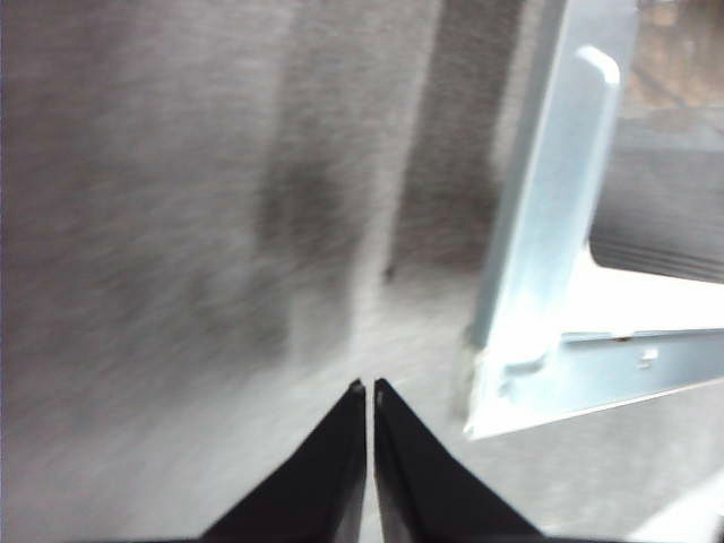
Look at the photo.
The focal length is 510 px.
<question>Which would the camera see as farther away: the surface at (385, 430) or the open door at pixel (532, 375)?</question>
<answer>The open door at pixel (532, 375).</answer>
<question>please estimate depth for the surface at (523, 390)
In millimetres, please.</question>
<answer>122 mm.</answer>
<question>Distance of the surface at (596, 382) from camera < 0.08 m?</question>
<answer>No.</answer>
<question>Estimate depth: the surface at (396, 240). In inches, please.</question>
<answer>5.8 in.</answer>
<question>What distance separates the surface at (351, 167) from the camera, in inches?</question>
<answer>5.2 in.</answer>
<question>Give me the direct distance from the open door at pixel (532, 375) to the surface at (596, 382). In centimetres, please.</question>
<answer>3.2 cm.</answer>
